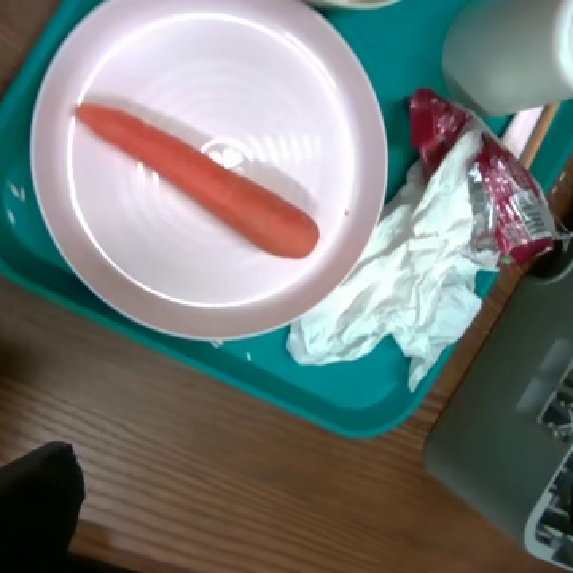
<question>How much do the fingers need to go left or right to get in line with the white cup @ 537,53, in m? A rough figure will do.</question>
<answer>right 0.11 meters</answer>
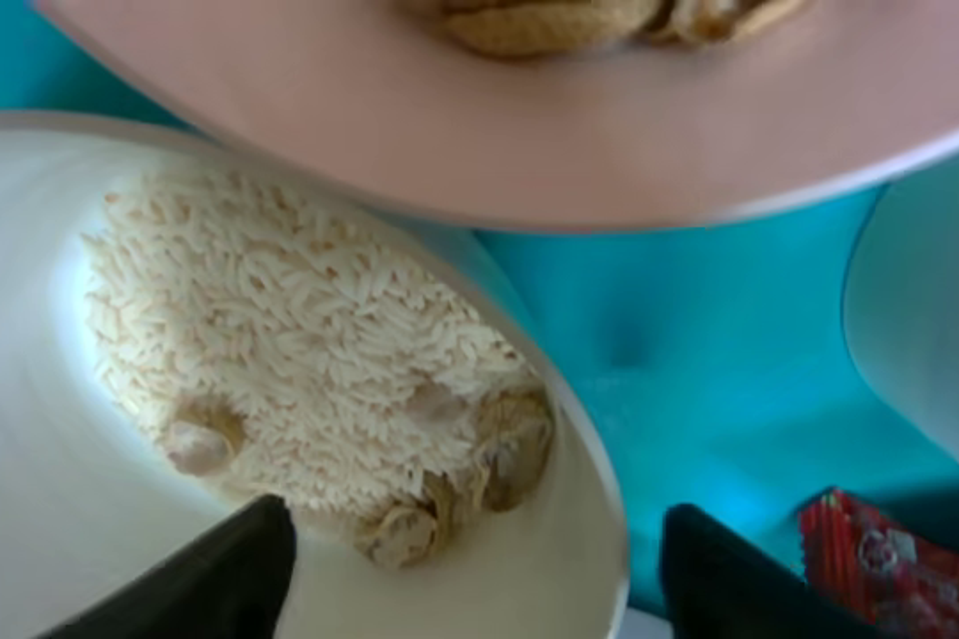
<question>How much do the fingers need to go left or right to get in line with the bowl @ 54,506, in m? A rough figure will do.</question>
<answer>left 0.08 meters</answer>
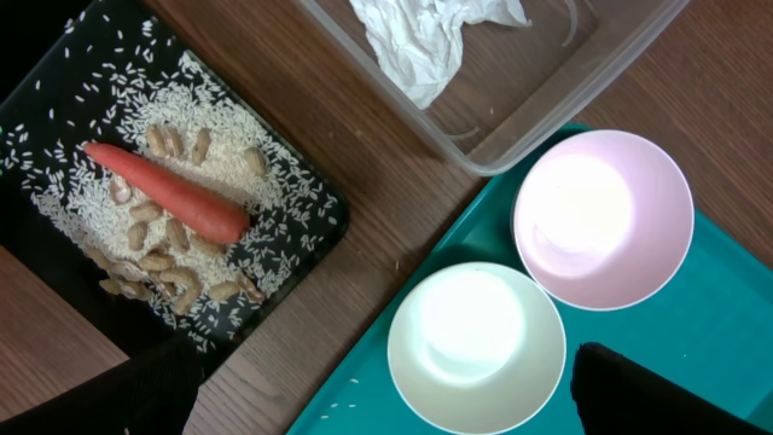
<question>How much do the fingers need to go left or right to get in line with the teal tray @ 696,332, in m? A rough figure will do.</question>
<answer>right 0.24 meters</answer>
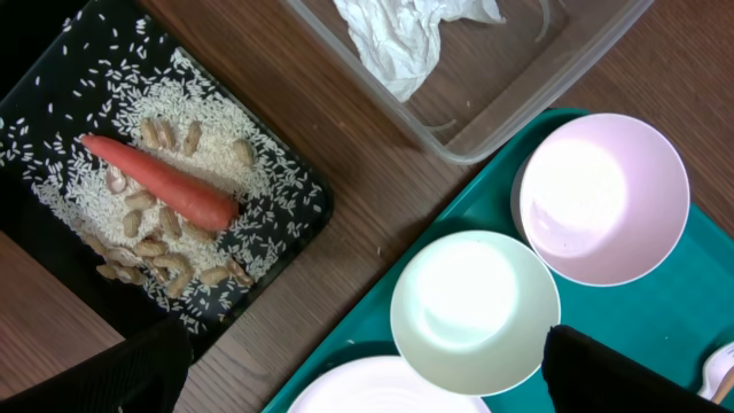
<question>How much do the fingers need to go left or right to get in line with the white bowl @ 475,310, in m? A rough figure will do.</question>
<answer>right 0.09 meters</answer>
